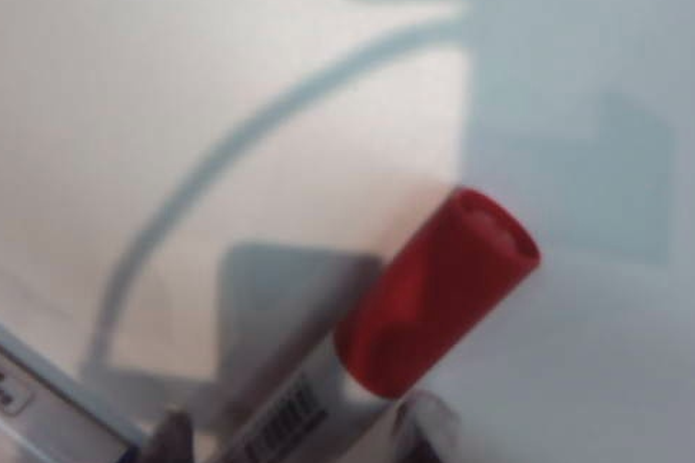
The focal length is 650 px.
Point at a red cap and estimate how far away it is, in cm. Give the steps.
Location: (472, 253)
Endpoints: (350, 373), (509, 214)
Apparent size = √((509 − 350)² + (373 − 214)²) = 225 px
Actual size ≈ 3.3 cm
Depth = focal length × actual size ÷ apparent size = 650 × 3.3 ÷ 225 = 9.5 cm
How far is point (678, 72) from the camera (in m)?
0.09
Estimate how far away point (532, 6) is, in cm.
9.1
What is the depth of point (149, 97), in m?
0.11
